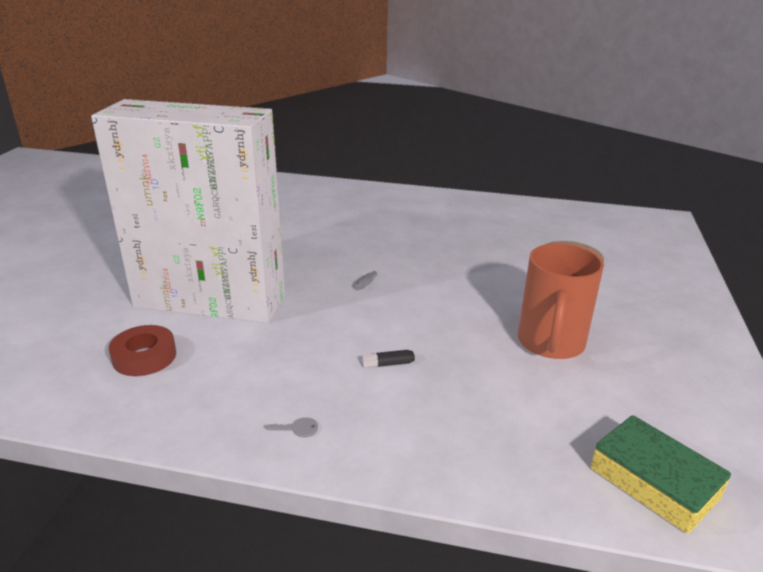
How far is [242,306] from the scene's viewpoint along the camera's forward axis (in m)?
0.722

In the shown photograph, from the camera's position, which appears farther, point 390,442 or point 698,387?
point 698,387

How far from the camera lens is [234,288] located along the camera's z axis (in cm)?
71.1

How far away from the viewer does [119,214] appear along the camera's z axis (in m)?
0.688

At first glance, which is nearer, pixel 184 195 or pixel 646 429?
pixel 646 429

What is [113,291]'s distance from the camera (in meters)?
0.782

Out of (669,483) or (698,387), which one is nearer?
(669,483)

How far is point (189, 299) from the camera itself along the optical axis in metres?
0.730

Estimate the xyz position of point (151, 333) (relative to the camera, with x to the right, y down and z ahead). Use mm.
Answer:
(-243, 50, 675)

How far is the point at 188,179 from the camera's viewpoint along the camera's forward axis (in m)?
0.651

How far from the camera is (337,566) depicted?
1.362m

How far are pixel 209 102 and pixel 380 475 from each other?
403.3cm

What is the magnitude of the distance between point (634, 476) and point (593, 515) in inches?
1.81

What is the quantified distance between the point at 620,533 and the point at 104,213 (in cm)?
83.1

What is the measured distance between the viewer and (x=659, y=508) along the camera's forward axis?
50.3cm

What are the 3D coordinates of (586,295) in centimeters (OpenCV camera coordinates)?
(20.6, 1.0, 64.2)

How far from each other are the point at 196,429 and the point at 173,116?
12.06 inches

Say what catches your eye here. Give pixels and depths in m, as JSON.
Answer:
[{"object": "mug", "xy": [560, 298], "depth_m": 0.621}]
